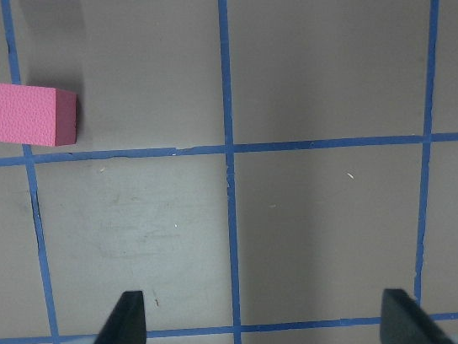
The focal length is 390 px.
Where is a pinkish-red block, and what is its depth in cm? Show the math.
Pixel: (36, 115)
Endpoints: (33, 145), (38, 86)
Apparent span = √((38 - 33)² + (145 - 86)²) = 59 px
Real span ≈ 6.0 cm
Depth = focal length · real span / apparent span = 390 · 6.0 / 59 = 39.7 cm
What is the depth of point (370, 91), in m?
0.464
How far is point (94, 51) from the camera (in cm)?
44.6
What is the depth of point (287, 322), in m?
0.523
